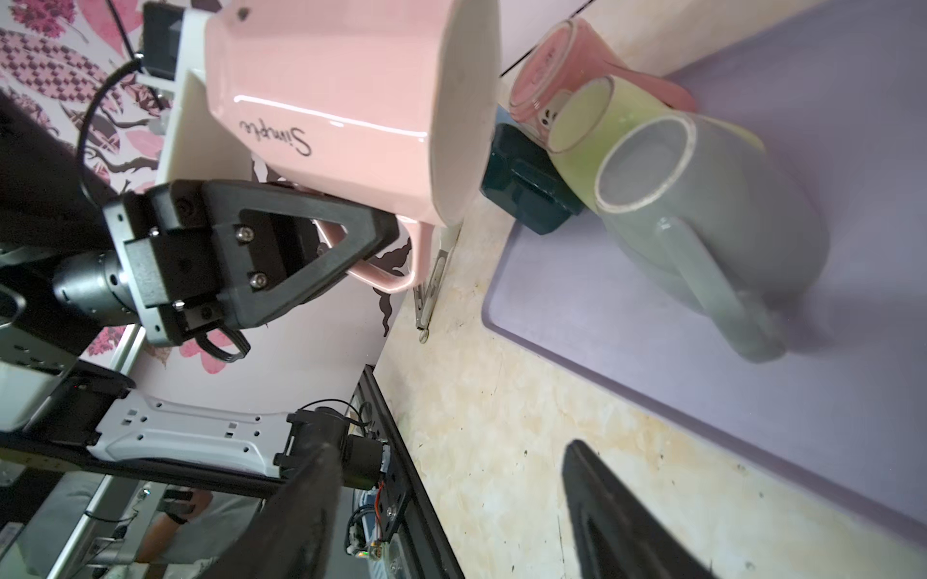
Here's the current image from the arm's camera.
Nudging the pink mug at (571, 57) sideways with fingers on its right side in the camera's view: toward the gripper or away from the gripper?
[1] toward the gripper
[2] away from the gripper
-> [1]
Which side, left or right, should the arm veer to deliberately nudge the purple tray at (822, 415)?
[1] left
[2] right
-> [2]
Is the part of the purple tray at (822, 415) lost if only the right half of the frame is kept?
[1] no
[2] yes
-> [1]
